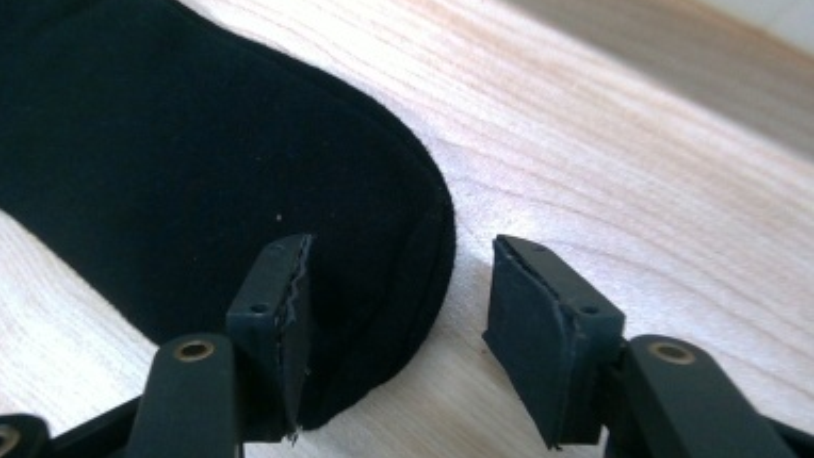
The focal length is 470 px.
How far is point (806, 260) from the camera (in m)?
0.11
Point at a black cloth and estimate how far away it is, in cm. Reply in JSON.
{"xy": [169, 148], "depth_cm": 13.8}
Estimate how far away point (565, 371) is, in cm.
7.1
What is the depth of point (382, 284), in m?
0.12
